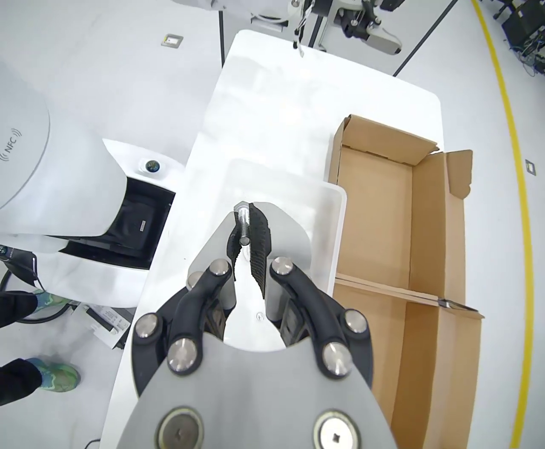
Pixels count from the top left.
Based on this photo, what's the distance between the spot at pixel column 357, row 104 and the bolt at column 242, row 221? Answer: 0.536 m
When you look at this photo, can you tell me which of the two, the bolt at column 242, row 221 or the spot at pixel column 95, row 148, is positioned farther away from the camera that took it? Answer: the spot at pixel column 95, row 148
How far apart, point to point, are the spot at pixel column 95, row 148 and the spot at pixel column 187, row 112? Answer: 0.991 m
